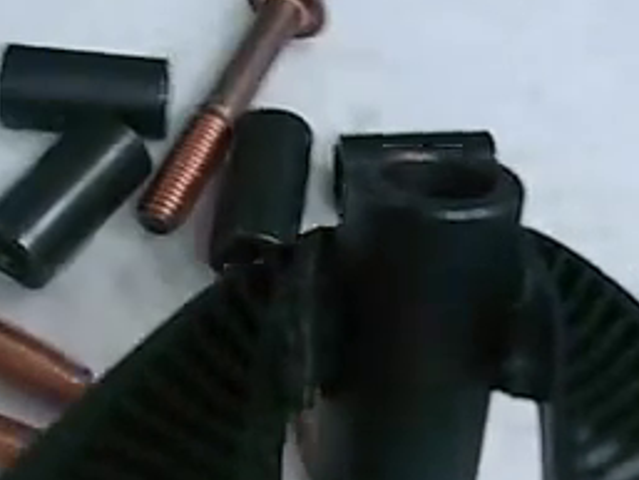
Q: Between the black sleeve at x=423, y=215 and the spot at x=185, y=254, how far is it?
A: 12.7 cm
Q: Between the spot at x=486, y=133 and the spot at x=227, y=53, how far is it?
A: 6.9 cm
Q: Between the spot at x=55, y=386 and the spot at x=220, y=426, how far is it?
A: 11.2 cm
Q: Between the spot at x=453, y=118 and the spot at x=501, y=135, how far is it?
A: 1.2 cm
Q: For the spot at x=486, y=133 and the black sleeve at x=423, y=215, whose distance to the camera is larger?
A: the spot at x=486, y=133
